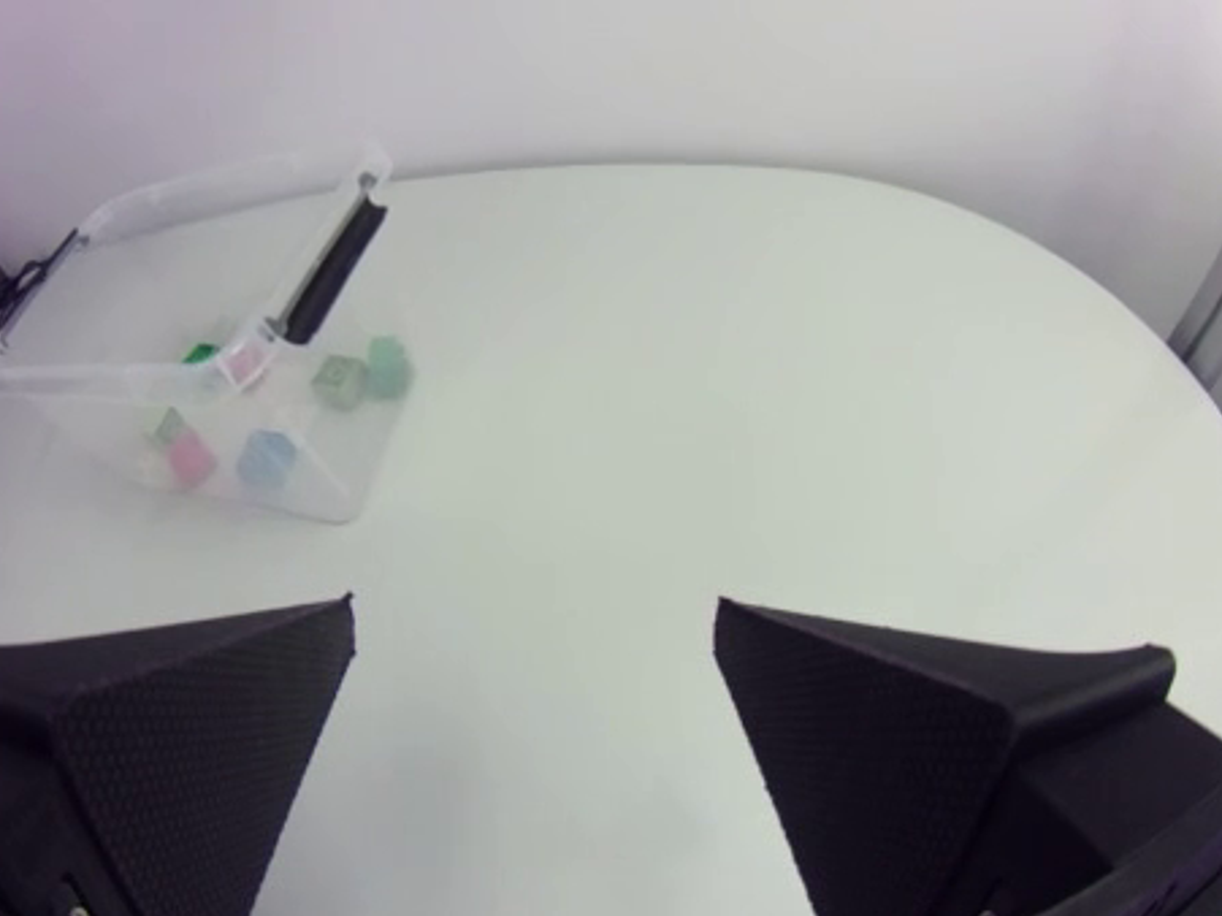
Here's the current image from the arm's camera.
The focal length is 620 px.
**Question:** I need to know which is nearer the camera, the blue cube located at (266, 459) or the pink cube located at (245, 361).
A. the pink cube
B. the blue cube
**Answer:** A. the pink cube

